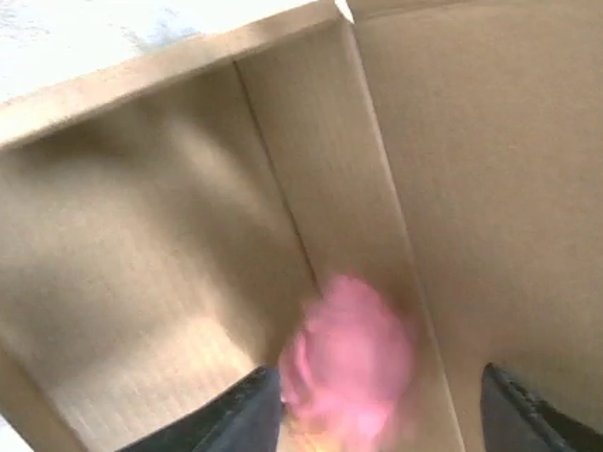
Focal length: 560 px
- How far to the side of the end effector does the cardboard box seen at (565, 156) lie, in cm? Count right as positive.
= +3.3
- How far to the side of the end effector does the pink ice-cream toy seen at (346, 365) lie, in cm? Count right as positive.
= -0.9
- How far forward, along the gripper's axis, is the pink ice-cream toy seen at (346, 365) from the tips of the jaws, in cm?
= 0.7
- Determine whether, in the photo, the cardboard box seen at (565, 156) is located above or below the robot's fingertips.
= above
